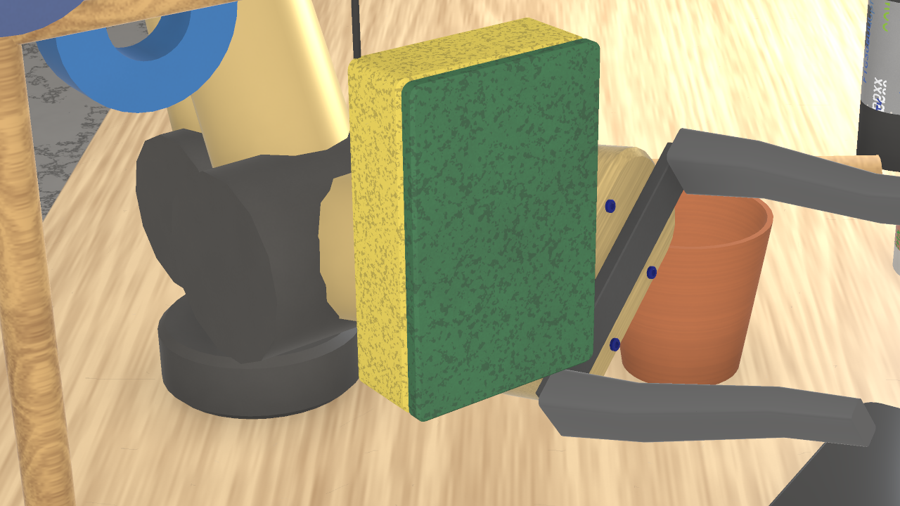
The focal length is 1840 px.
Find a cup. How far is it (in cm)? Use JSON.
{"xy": [700, 293], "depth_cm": 92.2}
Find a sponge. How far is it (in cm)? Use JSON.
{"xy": [474, 212], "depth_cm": 53.3}
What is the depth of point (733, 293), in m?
0.928
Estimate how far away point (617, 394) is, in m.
0.624
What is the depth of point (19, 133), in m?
0.534
